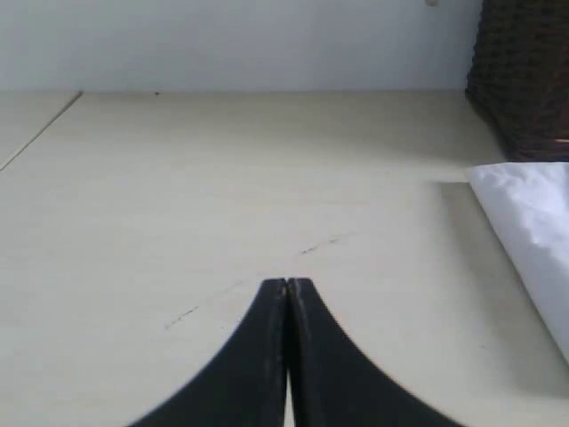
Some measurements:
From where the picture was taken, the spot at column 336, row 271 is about 0.36 m away.
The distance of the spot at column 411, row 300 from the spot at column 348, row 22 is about 0.42 m.
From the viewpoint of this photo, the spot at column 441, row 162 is 0.50 m away.
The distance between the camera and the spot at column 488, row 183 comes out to 0.41 m.
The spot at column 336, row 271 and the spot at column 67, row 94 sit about 0.56 m from each other.
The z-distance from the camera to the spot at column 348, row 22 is 0.61 m.
